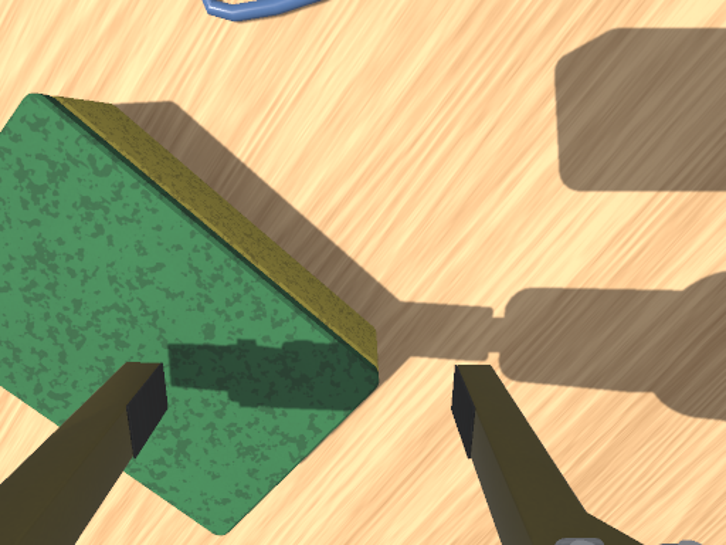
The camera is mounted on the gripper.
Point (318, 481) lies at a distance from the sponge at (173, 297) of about 10.1 centimeters.
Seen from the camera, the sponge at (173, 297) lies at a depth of 12.6 centimeters.
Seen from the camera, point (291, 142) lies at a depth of 15.1 centimeters.
